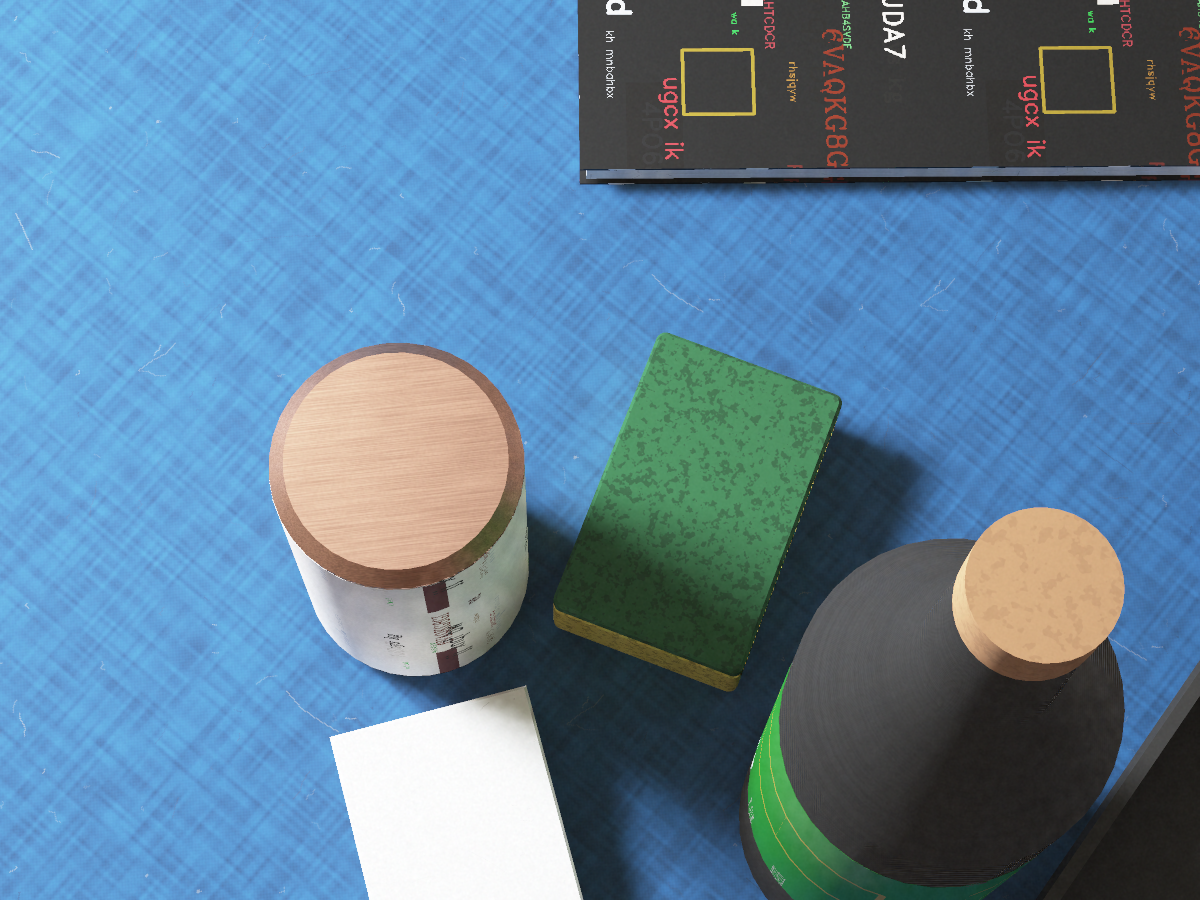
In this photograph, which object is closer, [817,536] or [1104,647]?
[1104,647]

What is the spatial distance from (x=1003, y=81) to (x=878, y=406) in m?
0.110

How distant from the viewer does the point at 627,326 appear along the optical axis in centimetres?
84.4

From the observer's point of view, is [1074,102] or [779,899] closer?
[779,899]

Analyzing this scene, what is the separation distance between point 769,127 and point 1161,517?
0.169m

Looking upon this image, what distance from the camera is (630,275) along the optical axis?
0.849 metres

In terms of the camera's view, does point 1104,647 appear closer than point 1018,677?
No

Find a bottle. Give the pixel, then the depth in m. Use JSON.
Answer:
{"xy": [941, 717], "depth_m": 0.574}

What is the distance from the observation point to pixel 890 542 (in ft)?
2.712

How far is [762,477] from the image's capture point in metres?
0.800

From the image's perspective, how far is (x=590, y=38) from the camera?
857 mm

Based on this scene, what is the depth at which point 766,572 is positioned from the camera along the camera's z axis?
31.20 inches

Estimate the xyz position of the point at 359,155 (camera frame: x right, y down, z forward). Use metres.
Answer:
(-0.075, -0.092, 0.858)

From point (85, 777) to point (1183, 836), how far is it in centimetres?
32.1

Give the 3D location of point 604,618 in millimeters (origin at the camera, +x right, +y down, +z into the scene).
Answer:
(1, 48, 788)

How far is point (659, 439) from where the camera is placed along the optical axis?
2.634 ft

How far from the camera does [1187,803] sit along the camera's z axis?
0.803 m

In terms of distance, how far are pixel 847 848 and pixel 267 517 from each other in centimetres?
25.3
